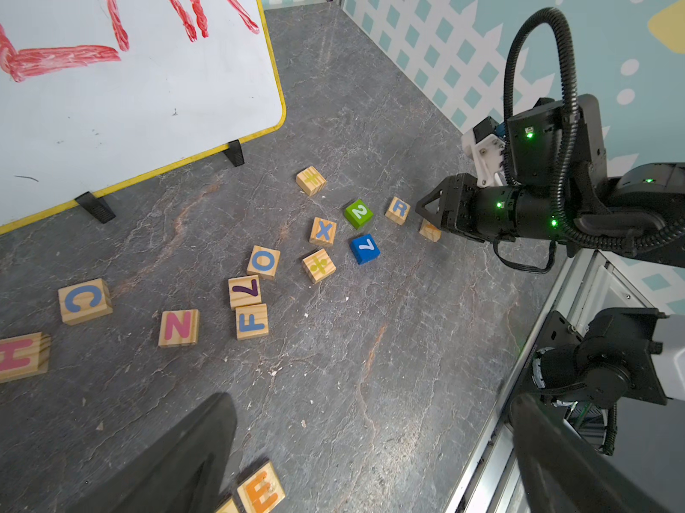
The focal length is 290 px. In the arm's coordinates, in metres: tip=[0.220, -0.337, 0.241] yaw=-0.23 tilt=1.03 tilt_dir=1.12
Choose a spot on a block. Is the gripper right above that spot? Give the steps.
Block: at (83, 298)
Going straight down, the gripper lands at: (292, 420)
Offset right in the image ≈ -0.194 m
Offset up in the image ≈ 0.089 m
Image right, in the arm's axes = (cos(yaw), sin(yaw)) = (cos(-0.23), sin(-0.23)) = (0.974, -0.228)
Image up, in the arm's axes = (-sin(yaw), cos(yaw)) = (0.228, 0.974)
Move = offset right · image right + offset up · image up = -0.194 · (0.974, -0.228) + 0.089 · (0.228, 0.974) = (-0.169, 0.131) m
Goal = tip + move = (0.220, -0.337) + (-0.169, 0.131) = (0.051, -0.206) m
Distance to move = √((-0.169)² + 0.131²) = 0.214 m
Lined up (within 0.02 m)? 0.214 ≥ 0.02, so no
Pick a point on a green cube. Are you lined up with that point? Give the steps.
Green cube: at (357, 212)
Going straight down, the gripper lands at: (292, 420)
Offset right in the image ≈ 0.058 m
Offset up in the image ≈ 0.235 m
Image right, in the arm's axes = (cos(yaw), sin(yaw)) = (cos(-0.23), sin(-0.23)) = (0.974, -0.228)
Image up, in the arm's axes = (-sin(yaw), cos(yaw)) = (0.228, 0.974)
Move = offset right · image right + offset up · image up = 0.058 · (0.974, -0.228) + 0.235 · (0.228, 0.974) = (0.110, 0.216) m
Goal = tip + move = (0.220, -0.337) + (0.110, 0.216) = (0.330, -0.121) m
Distance to move = √(0.110² + 0.216²) = 0.242 m
Lined up (within 0.02 m)? 0.242 ≥ 0.02, so no
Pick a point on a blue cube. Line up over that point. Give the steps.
Blue cube: at (363, 244)
Going straight down, the gripper lands at: (292, 420)
Offset right in the image ≈ 0.068 m
Offset up in the image ≈ 0.189 m
Image right, in the arm's axes = (cos(yaw), sin(yaw)) = (cos(-0.23), sin(-0.23)) = (0.974, -0.228)
Image up, in the arm's axes = (-sin(yaw), cos(yaw)) = (0.228, 0.974)
Move = offset right · image right + offset up · image up = 0.068 · (0.974, -0.228) + 0.189 · (0.228, 0.974) = (0.109, 0.169) m
Goal = tip + move = (0.220, -0.337) + (0.109, 0.169) = (0.329, -0.168) m
Distance to move = √(0.109² + 0.169²) = 0.201 m
Already lined up (within 0.02 m)? 0.201 ≥ 0.02, so no
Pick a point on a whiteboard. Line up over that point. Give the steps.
Whiteboard: at (163, 91)
Going straight down, the gripper lands at: (292, 420)
Offset right in the image ≈ -0.175 m
Offset up in the image ≈ 0.279 m
Image right, in the arm's axes = (cos(yaw), sin(yaw)) = (cos(-0.23), sin(-0.23)) = (0.974, -0.228)
Image up, in the arm's axes = (-sin(yaw), cos(yaw)) = (0.228, 0.974)
Move = offset right · image right + offset up · image up = -0.175 · (0.974, -0.228) + 0.279 · (0.228, 0.974) = (-0.107, 0.312) m
Goal = tip + move = (0.220, -0.337) + (-0.107, 0.312) = (0.113, -0.025) m
Distance to move = √((-0.107)² + 0.312²) = 0.330 m
Already lined up (within 0.02 m)? 0.330 ≥ 0.02, so no
